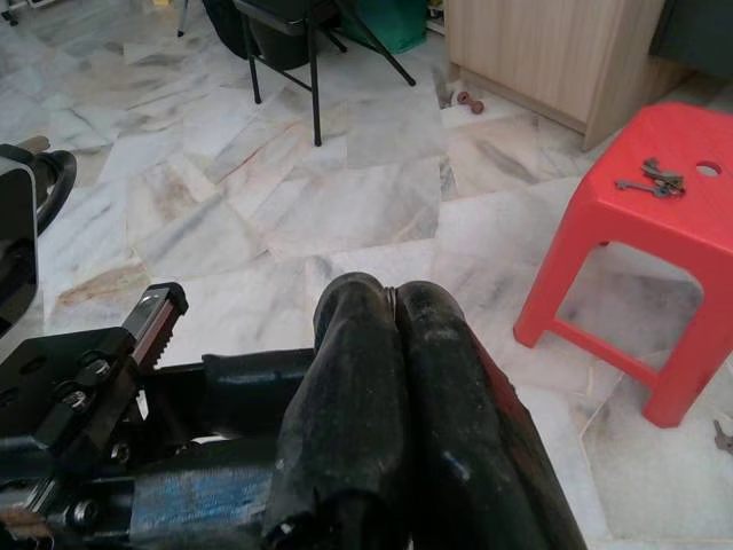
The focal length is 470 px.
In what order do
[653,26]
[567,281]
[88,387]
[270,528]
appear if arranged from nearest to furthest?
1. [270,528]
2. [88,387]
3. [567,281]
4. [653,26]

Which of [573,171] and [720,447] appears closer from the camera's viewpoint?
[720,447]

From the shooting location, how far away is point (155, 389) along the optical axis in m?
0.131

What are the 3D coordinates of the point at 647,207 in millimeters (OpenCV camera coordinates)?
(380, -81, 617)

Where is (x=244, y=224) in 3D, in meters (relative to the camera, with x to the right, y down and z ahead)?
(-0.359, -0.130, 1.351)

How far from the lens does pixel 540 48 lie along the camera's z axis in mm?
1197

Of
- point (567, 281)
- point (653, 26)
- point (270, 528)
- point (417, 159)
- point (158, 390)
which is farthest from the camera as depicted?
point (417, 159)

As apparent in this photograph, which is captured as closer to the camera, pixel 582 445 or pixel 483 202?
pixel 582 445

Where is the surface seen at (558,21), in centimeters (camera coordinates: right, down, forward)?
(46.6, -59.9, 110.8)

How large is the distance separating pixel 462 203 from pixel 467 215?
0.047m

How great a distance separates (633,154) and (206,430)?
73.6cm

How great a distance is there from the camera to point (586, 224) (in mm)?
675

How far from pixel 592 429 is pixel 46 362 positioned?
3.107 feet

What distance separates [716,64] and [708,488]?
899mm

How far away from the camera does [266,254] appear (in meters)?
1.264

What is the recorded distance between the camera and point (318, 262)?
1.214 meters

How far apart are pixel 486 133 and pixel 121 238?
115.9 centimetres

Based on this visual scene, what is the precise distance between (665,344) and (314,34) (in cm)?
115.4

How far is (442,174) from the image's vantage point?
1.322 meters

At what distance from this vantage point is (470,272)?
1.116 metres

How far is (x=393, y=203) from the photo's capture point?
129.0 cm

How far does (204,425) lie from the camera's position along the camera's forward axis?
135 mm
